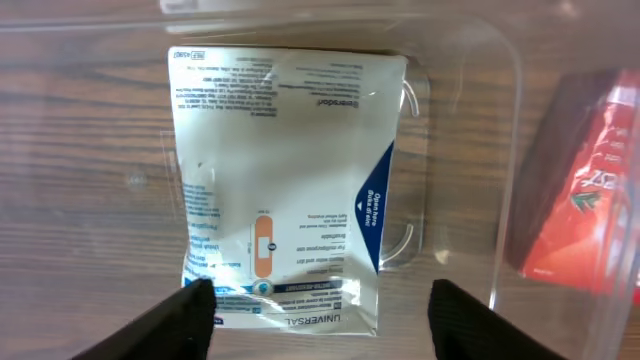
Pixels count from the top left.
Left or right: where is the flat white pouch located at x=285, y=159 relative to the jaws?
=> My answer: left.
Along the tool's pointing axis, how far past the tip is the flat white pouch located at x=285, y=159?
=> I'd say 36 millimetres.
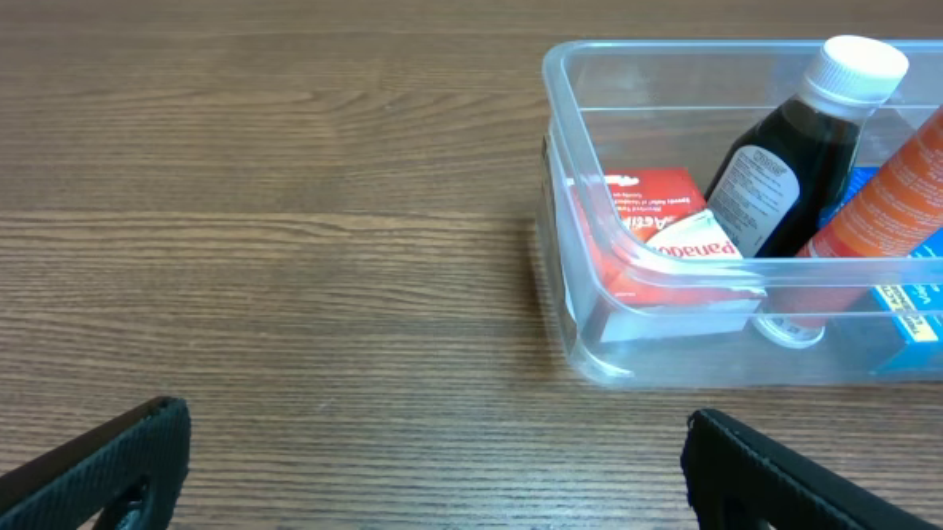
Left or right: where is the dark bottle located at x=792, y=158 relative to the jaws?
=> My answer: right.
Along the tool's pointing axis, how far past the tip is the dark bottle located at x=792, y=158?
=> I'd say 148 millimetres.
